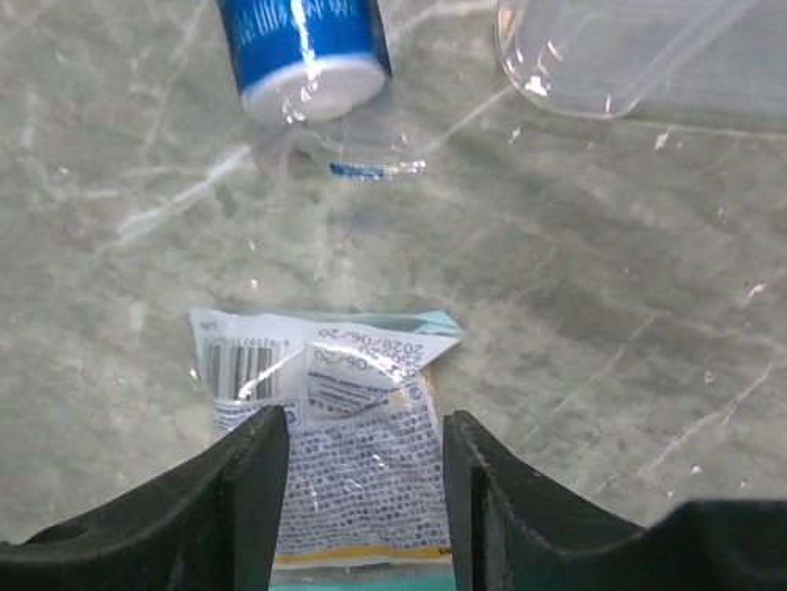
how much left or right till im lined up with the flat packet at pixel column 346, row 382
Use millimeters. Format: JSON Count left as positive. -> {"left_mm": 8}
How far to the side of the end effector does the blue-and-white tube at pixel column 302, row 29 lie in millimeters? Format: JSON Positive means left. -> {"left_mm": 16}
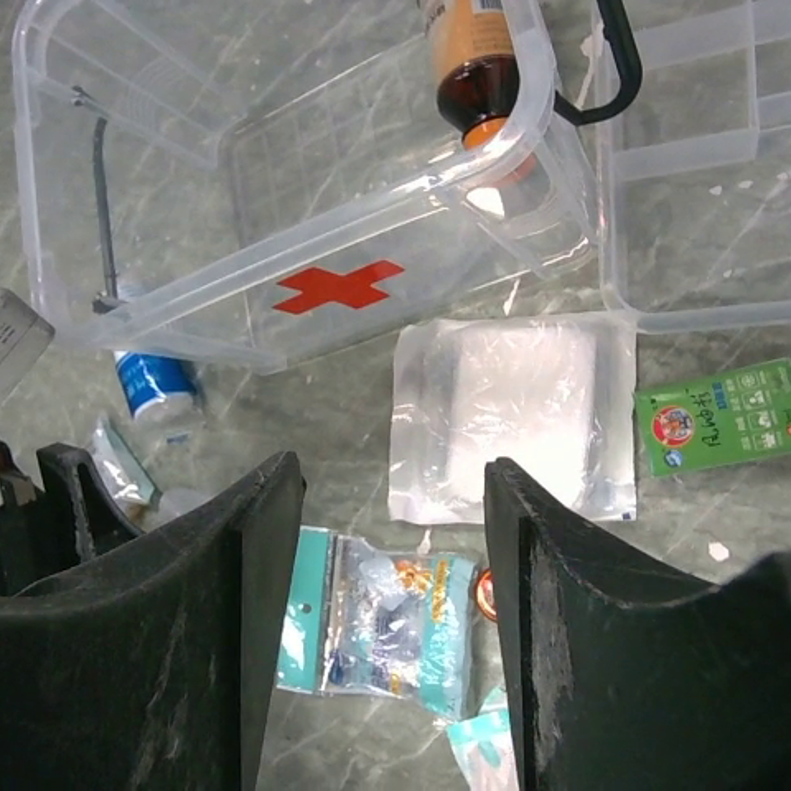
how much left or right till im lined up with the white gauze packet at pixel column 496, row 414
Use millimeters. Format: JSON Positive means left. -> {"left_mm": -37}
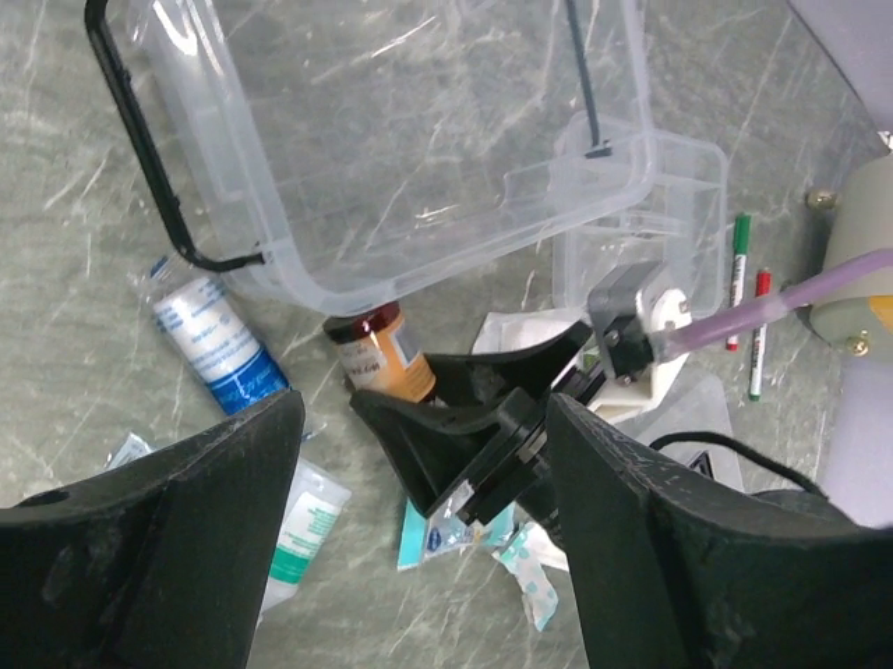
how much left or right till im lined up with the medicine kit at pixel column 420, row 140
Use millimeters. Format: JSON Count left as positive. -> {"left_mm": 20}
